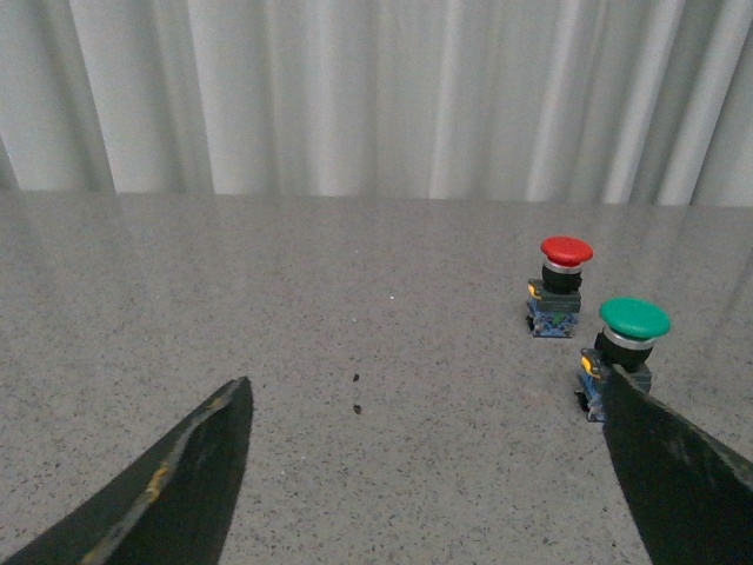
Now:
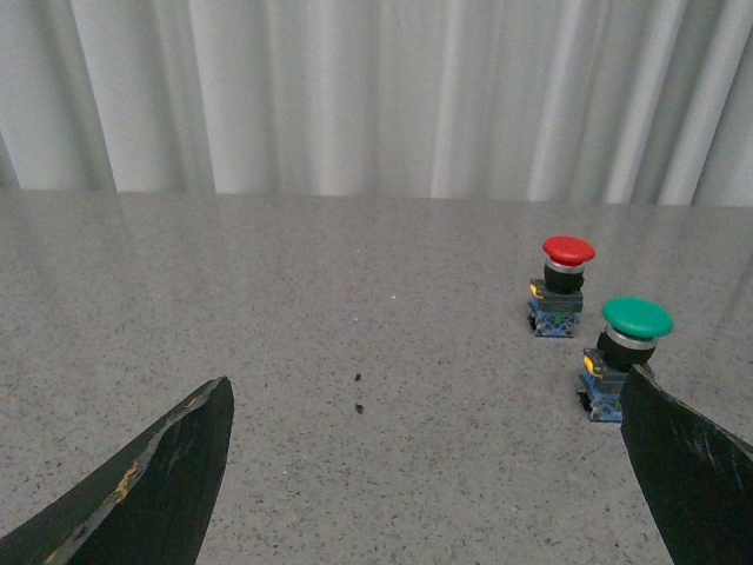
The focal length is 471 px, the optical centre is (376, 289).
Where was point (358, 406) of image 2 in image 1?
[356, 407]
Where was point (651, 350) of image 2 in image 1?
[648, 350]
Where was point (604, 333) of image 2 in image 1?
[601, 333]
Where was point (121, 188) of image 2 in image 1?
[120, 190]
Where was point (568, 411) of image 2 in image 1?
[566, 411]
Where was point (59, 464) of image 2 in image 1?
[57, 465]
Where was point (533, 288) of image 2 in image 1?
[531, 289]
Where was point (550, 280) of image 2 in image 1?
[548, 281]
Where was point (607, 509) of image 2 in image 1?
[605, 509]
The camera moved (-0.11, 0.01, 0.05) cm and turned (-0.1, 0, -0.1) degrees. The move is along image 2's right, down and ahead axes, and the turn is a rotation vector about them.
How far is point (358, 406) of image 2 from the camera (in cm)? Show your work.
Match in image 1: (356, 407)
Lens distortion: small
With the camera's turn undone = (356, 407) rotated by (0.1, 0, 0.1) degrees = (356, 406)
Shift in x = 356 - 358 = -2 px, too small to triangulate
Depth by eye ≈ 31.2 cm
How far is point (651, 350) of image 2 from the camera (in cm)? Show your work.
Match in image 1: (648, 350)
Lens distortion: small
With the camera's turn undone = (648, 350) rotated by (0.1, 0, 0.1) degrees = (648, 350)
Shift in x = 648 - 651 = -3 px, too small to triangulate
Depth by eye ≈ 27.2 cm
